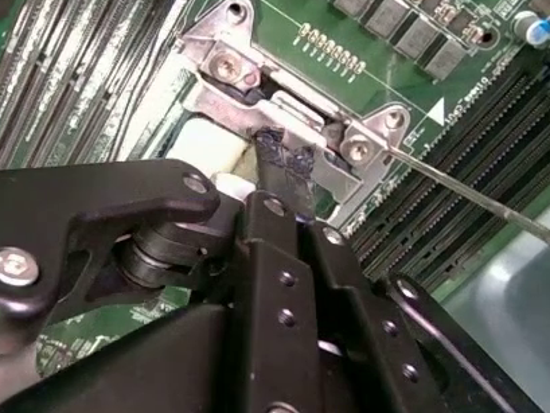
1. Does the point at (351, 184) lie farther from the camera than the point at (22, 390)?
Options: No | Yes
Yes
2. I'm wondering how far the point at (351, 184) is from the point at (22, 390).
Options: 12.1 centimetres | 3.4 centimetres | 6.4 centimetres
12.1 centimetres
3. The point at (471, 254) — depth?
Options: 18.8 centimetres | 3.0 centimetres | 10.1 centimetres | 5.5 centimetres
18.8 centimetres
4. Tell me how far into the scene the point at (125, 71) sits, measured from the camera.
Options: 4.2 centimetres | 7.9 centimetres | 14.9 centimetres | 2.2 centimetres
14.9 centimetres
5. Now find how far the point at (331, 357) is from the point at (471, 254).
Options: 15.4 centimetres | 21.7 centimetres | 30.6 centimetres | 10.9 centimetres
10.9 centimetres
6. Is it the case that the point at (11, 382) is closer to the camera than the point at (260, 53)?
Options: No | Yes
Yes
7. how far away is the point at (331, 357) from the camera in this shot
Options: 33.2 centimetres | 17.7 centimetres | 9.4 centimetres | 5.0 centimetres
9.4 centimetres
